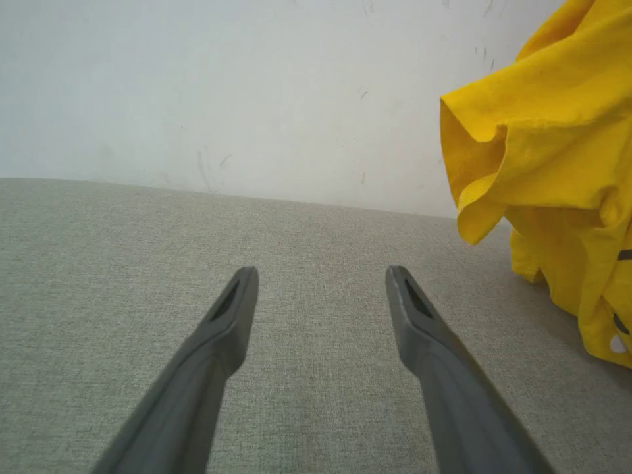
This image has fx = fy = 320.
1. Compute the depth of pixel (575, 422) in camera coordinates. Roughly is fine. Answer in a sentence.
The depth is 7 in.
2. Depth order question: does pixel (286, 343) come after pixel (230, 445) going away from the camera? Return a boolean.
True
3. Please compute the straight-line distance between pixel (210, 64) and pixel (286, 343). Roughly is fine. Tell me briefly.
Looks like 16 in.
4. What is the true 3D distance from pixel (230, 445) to pixel (60, 199)? Roughly is fine. Answer in a sentence.
My estimate is 13 in.
5. Which is nearest the camera out of pixel (210, 64) and pixel (60, 199)? Tell me briefly.
Pixel (60, 199), by the look of it.
6. Tell me how far into the scene pixel (390, 154) sits, measured from the camera. Roughly is fine. Tell me briefly.
Around 21 in.
7. How much distance separates the camera from pixel (24, 186)? Roughly is fine. Tell me briefly.
Close to 15 in.
